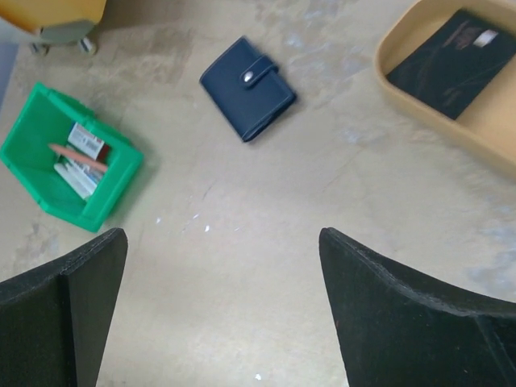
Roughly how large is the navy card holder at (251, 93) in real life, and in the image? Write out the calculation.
Physical size ≈ 7.8 cm
Edges: (221, 111), (275, 63)
Size in the image = √((275 - 221)² + (111 - 63)²) = 72 px
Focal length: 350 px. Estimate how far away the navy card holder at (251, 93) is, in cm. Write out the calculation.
Distance = focal length · physical size / size in the image = 350 · 7.8 / 72 = 37.9 cm
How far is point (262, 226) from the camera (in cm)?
37.7
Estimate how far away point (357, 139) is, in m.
0.348
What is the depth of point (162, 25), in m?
0.489
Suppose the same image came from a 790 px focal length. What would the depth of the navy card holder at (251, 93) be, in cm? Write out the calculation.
Distance = focal length · physical size / size in the image = 790 · 7.8 / 72 = 85.6 cm
